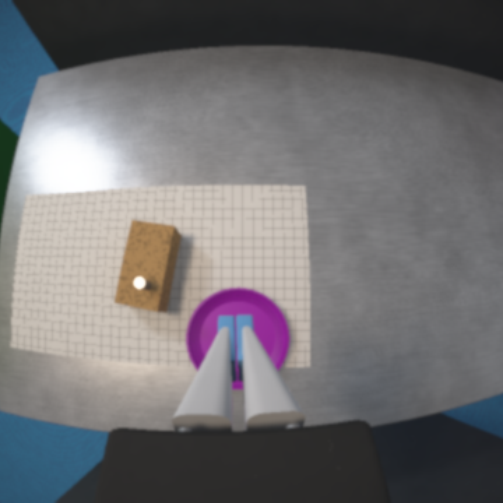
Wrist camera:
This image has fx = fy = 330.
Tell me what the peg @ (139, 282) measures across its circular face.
About 0.5 inches
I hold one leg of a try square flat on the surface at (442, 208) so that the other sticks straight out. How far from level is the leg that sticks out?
About 90°
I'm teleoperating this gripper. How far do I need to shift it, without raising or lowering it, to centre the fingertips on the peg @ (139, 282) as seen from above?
About 4.9 inches
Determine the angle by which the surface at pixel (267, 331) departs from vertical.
About 88°
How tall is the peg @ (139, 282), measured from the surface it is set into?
About 1.1 inches
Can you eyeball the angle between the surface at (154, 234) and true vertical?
About 90°
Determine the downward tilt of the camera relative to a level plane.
About 78°
